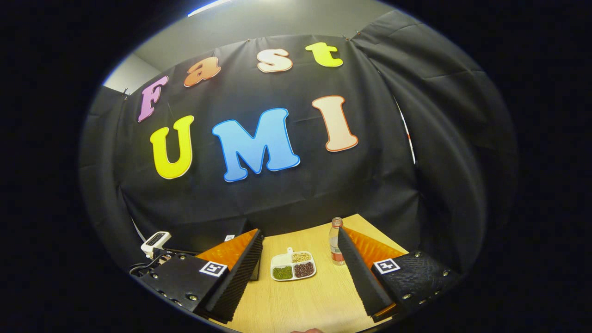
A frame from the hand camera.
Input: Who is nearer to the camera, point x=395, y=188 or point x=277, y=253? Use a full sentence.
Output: For point x=395, y=188 versus point x=277, y=253, closer to the camera is point x=277, y=253.
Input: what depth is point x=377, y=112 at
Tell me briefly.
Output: The camera sees point x=377, y=112 at a depth of 639 mm.
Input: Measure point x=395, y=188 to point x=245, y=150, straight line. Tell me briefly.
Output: The distance from point x=395, y=188 to point x=245, y=150 is 788 mm.
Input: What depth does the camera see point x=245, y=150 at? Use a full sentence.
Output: Relative to the camera, point x=245, y=150 sits at a depth of 610 mm.
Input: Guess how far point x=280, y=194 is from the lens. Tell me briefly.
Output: The range from the camera to point x=280, y=194 is 657 mm.
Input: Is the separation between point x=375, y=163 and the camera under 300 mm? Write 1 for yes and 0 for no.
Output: 0
